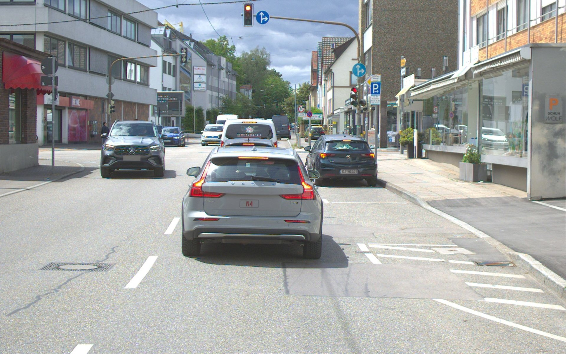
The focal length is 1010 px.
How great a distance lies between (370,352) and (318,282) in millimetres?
3930

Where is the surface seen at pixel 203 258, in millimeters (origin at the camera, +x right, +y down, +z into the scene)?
(-1037, 1118, 13428)

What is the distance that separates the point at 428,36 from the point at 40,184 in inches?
1412

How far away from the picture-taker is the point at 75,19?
67527mm

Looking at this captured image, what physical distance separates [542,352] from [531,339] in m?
0.45

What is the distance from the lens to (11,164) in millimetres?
31613

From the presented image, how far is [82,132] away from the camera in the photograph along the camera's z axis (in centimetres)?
7160

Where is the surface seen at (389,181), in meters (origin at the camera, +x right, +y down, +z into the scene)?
(3.19, 0.23, 29.69)

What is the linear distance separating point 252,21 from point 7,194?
2034 cm

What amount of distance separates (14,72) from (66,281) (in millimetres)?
22026

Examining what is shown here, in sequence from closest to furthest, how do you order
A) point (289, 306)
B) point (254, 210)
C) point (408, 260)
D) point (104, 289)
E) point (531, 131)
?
point (289, 306)
point (104, 289)
point (254, 210)
point (408, 260)
point (531, 131)

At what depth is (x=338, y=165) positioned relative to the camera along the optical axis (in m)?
28.2

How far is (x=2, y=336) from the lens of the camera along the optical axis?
7.89 m

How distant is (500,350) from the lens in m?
7.78

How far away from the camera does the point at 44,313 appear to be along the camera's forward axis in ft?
29.2

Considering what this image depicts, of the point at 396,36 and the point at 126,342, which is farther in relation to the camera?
the point at 396,36

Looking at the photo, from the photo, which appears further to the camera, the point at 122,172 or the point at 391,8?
the point at 391,8

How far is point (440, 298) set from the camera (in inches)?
409

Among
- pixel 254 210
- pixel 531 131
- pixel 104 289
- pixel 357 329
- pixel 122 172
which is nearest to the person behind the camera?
pixel 357 329

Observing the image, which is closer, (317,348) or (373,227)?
(317,348)

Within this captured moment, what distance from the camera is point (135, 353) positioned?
23.9 ft

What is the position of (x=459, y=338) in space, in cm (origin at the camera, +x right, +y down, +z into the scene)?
(144, 133, 819)

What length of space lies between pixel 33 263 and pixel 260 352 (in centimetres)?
588
